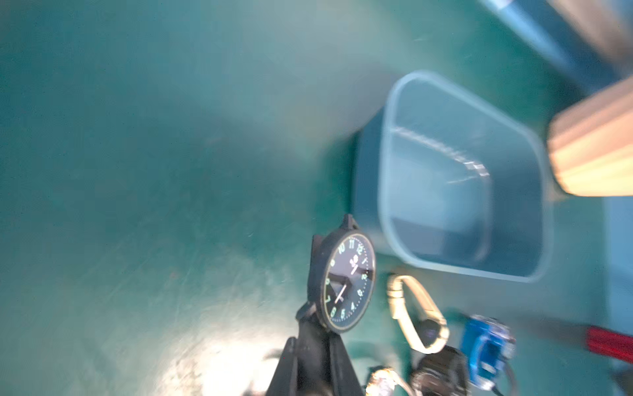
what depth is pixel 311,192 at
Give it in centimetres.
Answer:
Somewhere near 21.9 cm.
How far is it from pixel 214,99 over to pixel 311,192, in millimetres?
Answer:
Close to 115 mm.
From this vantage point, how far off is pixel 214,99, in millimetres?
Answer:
The depth is 191 mm.
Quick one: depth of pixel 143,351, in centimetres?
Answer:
About 16.0 cm from the camera.
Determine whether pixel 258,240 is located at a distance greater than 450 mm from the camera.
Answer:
no
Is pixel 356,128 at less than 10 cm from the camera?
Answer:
no
